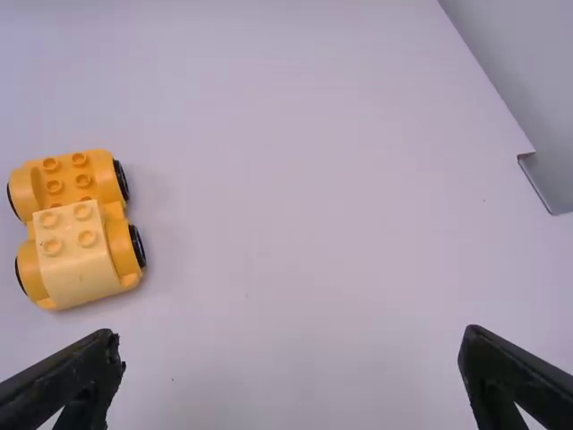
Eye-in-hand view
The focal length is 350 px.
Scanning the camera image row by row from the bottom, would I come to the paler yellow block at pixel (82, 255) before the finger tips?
no
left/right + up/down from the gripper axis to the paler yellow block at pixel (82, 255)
left by 4.1in, down by 0.8in
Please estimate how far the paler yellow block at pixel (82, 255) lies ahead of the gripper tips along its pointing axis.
roughly 3.2in
